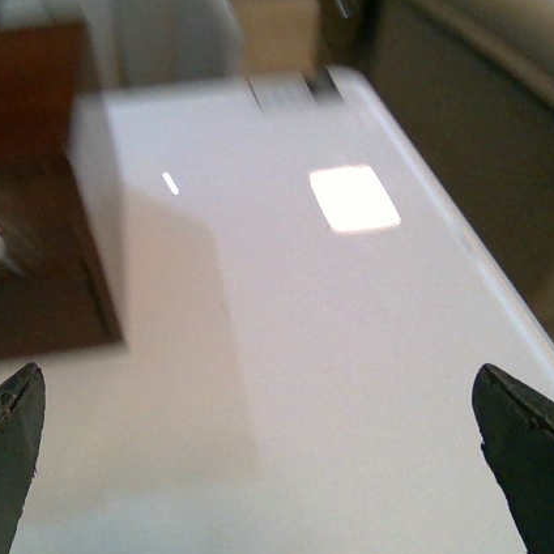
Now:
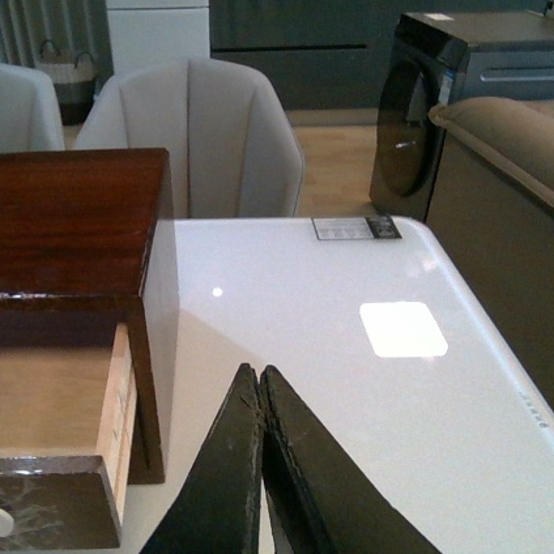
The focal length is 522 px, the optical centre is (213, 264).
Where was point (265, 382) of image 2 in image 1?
on the gripper
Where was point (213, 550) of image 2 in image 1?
on the gripper
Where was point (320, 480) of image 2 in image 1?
on the gripper
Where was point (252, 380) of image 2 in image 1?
on the gripper
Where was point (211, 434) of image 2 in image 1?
on the gripper
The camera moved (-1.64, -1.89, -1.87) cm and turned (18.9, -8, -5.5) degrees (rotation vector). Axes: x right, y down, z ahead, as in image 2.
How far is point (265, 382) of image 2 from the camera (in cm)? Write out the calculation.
In image 1: it moves with the camera, so can't triangulate
Estimated depth ≈ 9.4 cm
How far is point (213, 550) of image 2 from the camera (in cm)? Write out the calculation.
In image 1: it moves with the camera, so can't triangulate
Estimated depth ≈ 5.9 cm
